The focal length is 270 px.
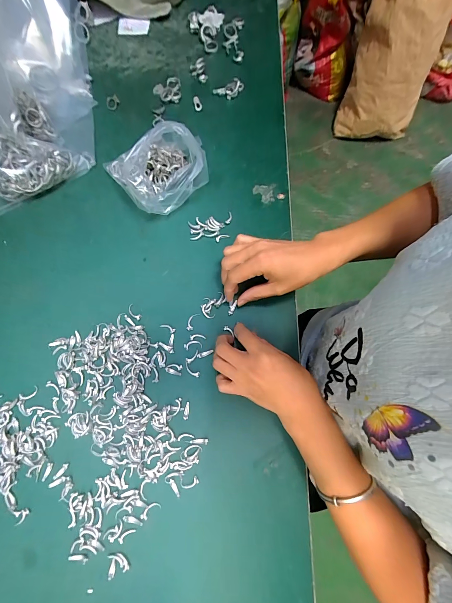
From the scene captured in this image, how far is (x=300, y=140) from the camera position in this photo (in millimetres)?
1426

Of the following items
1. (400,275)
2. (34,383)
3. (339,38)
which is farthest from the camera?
(339,38)

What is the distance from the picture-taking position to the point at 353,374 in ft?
0.785

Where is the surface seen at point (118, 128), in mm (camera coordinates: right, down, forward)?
(-169, -259, 451)

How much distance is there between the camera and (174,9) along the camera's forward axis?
21.53 inches

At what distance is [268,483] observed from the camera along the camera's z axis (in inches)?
11.45

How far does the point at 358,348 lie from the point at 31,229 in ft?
1.417

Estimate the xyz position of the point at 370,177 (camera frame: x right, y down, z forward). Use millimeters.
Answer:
(666, -550, 1383)

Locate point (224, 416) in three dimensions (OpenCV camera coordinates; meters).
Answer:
(-0.003, 0.145, 0.313)

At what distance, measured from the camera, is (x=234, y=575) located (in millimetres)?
258

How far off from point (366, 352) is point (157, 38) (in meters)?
0.614

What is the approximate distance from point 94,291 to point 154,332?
0.098 metres

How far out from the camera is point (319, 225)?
1.294 m

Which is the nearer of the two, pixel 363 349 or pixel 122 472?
pixel 363 349

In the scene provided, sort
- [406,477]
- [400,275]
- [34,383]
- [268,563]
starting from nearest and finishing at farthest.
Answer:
[406,477] → [400,275] → [268,563] → [34,383]

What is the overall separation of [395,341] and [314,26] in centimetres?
156.9

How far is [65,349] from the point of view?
1.063ft

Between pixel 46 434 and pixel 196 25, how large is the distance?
2.216ft

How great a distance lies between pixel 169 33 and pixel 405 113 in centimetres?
128.4

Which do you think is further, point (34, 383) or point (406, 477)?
point (34, 383)

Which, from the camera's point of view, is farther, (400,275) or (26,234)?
(26,234)

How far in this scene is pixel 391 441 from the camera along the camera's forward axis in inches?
7.15

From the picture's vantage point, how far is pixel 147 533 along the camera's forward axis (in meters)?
0.262
